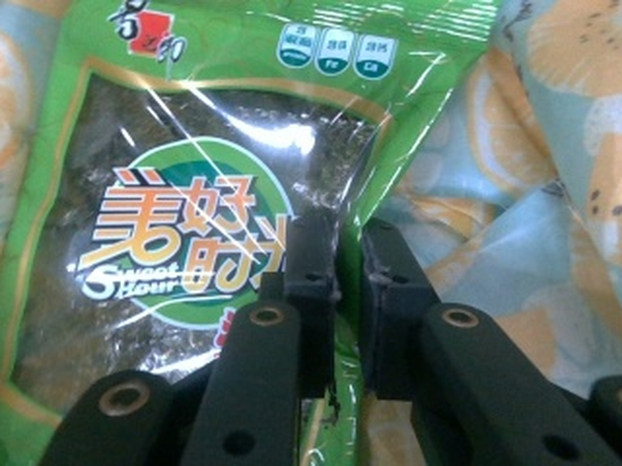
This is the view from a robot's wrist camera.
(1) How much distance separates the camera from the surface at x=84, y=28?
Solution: The camera is 0.09 m from the surface at x=84, y=28.
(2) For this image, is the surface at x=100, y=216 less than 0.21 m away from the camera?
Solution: Yes.
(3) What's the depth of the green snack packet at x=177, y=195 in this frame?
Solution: 0.09 m or so.
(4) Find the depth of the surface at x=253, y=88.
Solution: 0.10 m, roughly.
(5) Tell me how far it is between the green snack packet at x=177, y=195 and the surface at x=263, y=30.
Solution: Roughly 0.04 m.
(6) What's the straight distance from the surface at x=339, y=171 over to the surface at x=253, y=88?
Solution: ~0.03 m
